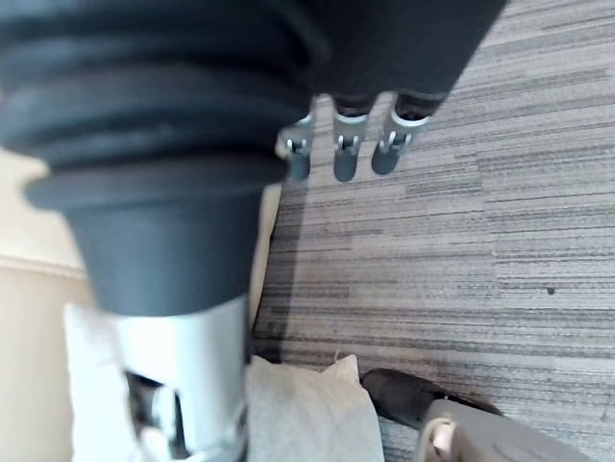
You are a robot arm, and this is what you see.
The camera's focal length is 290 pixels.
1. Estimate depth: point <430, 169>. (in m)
Approximately 0.516 m
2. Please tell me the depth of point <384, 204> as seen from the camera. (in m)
Approximately 0.520 m
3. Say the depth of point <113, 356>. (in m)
Approximately 0.174 m
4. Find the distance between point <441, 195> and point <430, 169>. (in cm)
Approximately 5.9 cm
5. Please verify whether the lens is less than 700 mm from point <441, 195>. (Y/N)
Y
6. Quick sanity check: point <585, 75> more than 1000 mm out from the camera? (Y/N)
N
